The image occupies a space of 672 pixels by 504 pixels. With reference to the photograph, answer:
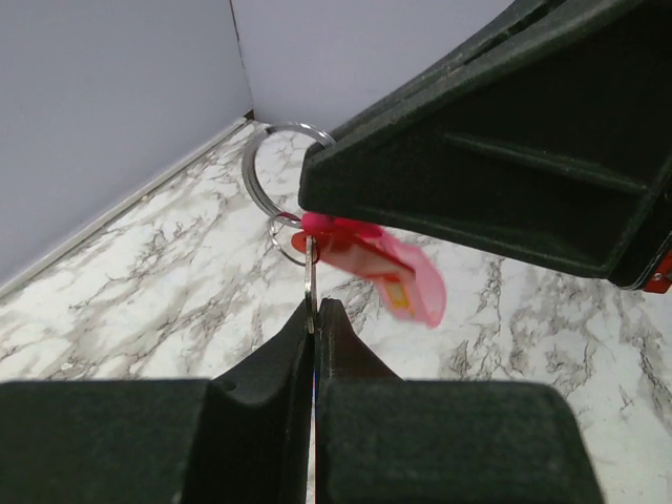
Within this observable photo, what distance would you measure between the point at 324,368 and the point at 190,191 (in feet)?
1.974

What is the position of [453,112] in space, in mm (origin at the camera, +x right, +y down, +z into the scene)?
(26, -33, 94)

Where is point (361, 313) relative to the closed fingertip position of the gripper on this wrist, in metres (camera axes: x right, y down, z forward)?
(0.031, 0.043, 0.304)

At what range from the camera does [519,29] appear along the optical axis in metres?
0.099

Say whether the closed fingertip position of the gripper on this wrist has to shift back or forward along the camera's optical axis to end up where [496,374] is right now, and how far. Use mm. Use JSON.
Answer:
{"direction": "forward", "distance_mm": 247}

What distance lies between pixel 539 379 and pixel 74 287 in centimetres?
53.2

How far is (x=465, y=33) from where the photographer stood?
1.818 ft

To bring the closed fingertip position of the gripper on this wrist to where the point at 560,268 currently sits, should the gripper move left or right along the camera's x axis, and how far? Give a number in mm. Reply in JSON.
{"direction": "right", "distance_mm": 64}

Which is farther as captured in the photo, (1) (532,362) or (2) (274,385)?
(1) (532,362)

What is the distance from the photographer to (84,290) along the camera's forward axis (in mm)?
495

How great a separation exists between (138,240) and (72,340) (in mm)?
159

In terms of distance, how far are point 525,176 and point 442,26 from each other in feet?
1.825

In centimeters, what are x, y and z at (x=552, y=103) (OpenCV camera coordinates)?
(4.9, -3.6, 9.4)

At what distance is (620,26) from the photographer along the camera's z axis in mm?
87

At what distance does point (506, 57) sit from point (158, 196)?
0.624 metres

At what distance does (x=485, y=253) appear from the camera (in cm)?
51.2

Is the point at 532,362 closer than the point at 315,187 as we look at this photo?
No

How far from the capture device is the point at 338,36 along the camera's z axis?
64.6cm

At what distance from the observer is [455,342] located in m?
0.423

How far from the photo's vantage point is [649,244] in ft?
0.324

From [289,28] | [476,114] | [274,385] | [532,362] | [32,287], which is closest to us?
[274,385]

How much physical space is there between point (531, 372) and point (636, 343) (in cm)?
11.9

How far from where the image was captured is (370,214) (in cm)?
10.3

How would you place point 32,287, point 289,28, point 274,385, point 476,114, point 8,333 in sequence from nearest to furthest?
point 274,385 → point 476,114 → point 8,333 → point 32,287 → point 289,28

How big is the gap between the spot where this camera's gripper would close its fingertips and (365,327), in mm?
299

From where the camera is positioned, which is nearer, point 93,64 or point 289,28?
point 93,64

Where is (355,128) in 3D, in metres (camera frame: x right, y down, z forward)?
(0.004, -0.032, 0.102)
